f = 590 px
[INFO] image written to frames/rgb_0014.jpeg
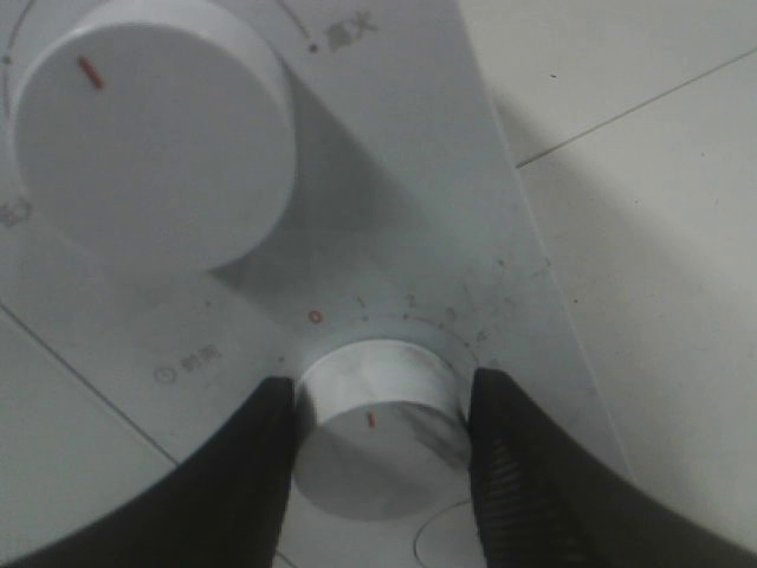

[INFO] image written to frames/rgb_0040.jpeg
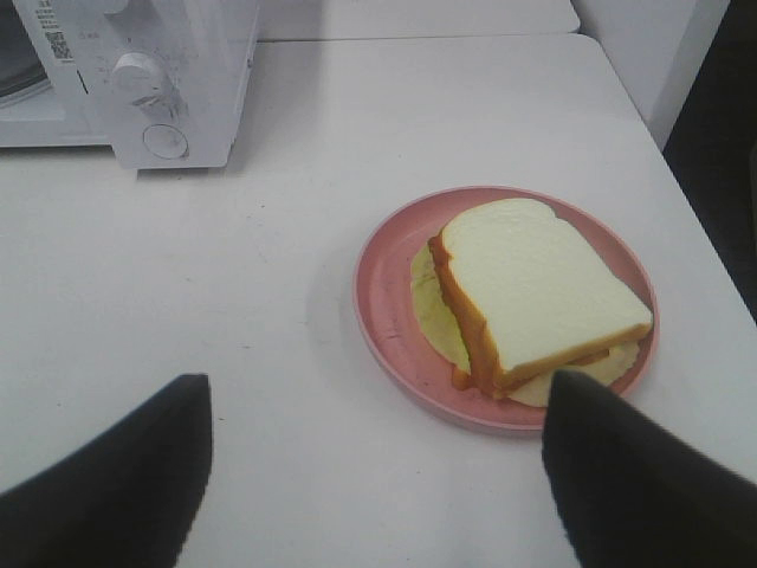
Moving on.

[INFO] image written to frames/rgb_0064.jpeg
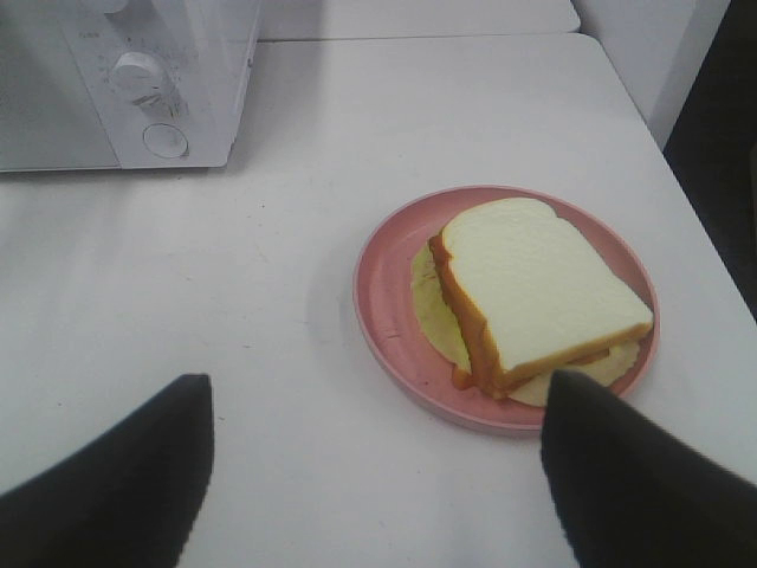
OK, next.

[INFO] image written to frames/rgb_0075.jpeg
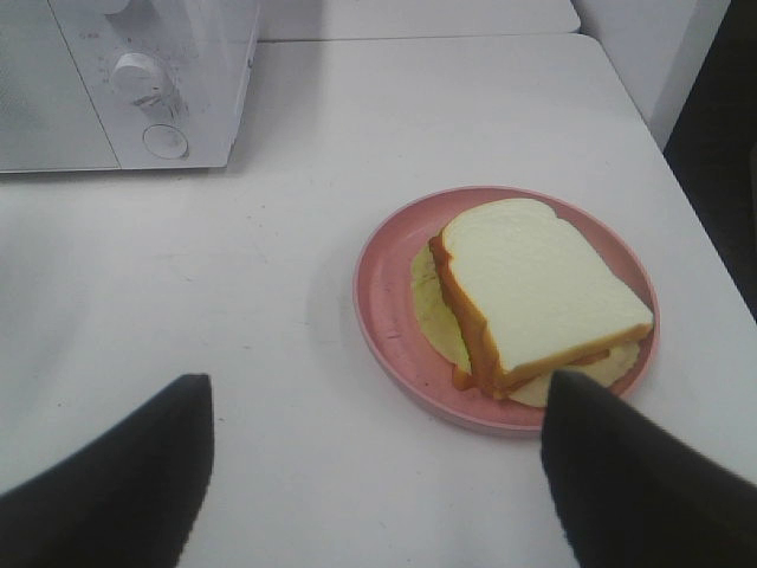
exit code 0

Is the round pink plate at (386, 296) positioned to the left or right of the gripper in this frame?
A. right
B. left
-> A
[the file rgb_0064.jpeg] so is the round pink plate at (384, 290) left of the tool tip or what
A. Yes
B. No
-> B
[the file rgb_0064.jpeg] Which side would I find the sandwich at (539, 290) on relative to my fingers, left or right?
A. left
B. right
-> B
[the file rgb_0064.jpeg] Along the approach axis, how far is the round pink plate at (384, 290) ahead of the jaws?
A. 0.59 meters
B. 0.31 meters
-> B
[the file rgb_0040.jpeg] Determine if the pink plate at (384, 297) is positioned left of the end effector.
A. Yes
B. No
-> B
